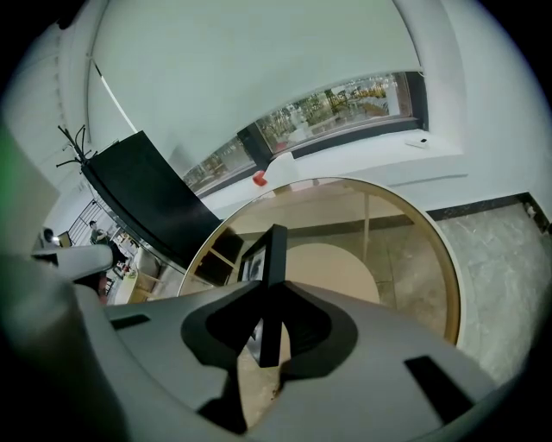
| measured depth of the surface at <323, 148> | 62 cm |
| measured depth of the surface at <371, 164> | 38 cm |
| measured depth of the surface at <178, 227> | 62 cm |
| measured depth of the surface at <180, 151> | 74 cm |
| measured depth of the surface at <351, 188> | 30 cm |
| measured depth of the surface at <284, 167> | 55 cm |
